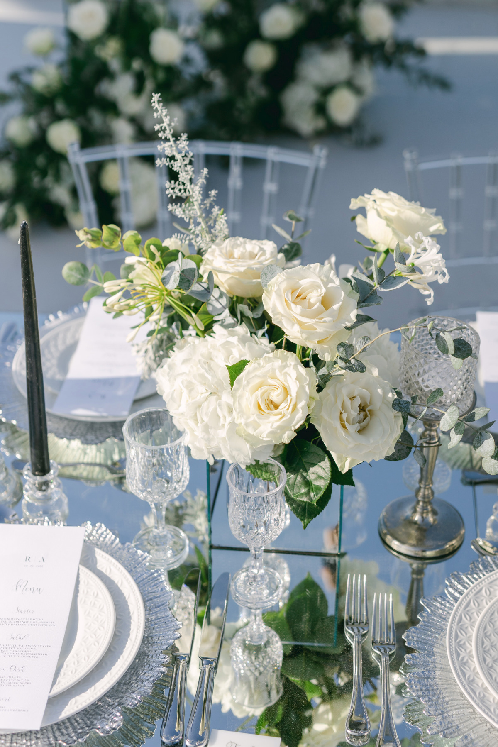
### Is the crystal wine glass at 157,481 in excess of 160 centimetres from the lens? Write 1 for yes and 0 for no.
0

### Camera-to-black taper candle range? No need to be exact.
103 centimetres.

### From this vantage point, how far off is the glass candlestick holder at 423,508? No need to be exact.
112 centimetres.

